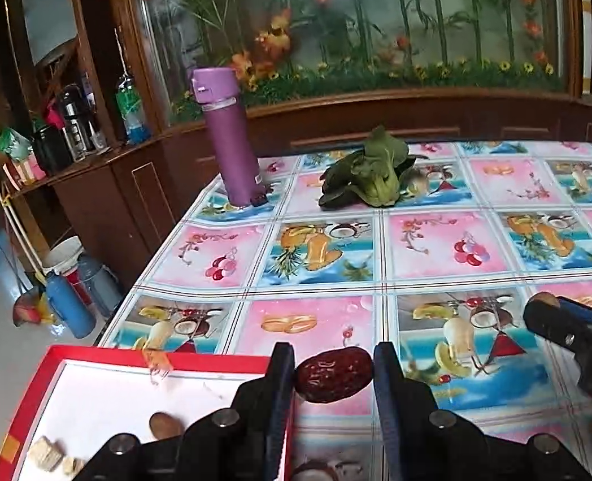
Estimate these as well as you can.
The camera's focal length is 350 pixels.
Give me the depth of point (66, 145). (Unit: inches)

It's roughly 54.5in from the lens.

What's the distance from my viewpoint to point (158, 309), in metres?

Around 0.361m.

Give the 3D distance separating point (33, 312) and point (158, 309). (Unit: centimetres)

My estimate is 195.0cm.

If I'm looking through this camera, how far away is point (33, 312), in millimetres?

About 1627mm from the camera.

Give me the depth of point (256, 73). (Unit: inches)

Depth: 48.5in.

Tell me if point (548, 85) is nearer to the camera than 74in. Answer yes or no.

Yes.

